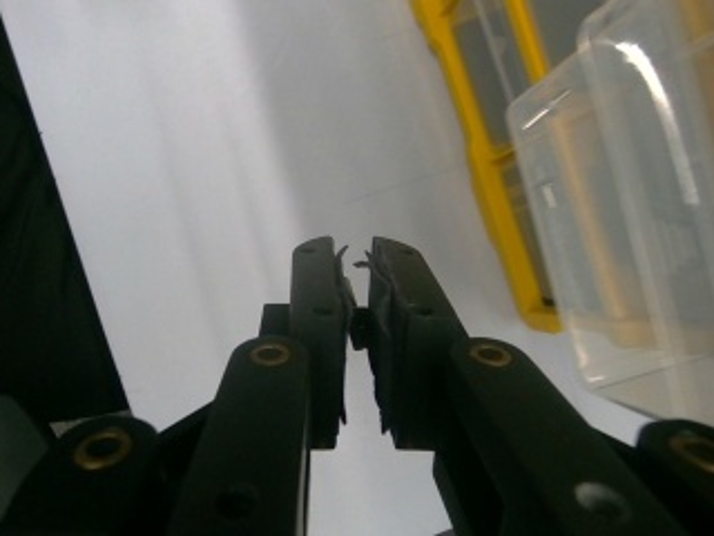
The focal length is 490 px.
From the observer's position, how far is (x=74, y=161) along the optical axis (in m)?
0.357

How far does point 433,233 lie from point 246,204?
6.08 inches

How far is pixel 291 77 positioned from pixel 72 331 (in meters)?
0.283

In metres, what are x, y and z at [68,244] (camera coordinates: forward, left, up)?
(0.396, 0.249, 0.020)

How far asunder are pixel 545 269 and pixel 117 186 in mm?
333

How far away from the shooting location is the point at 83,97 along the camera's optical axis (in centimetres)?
35.9

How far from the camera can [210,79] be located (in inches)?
14.83

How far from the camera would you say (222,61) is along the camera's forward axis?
0.378 meters

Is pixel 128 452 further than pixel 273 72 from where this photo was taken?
No

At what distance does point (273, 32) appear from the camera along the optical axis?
38.6 cm

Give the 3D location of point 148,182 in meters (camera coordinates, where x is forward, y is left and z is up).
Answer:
(0.367, 0.164, 0.067)

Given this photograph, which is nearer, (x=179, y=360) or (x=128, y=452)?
(x=128, y=452)

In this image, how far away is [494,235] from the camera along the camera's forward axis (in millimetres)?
402

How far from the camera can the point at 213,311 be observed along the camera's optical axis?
37.5 centimetres

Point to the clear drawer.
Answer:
[645,202]

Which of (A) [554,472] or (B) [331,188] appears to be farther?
(B) [331,188]

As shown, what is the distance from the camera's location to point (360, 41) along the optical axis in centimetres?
39.8

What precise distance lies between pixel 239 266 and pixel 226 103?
130 millimetres
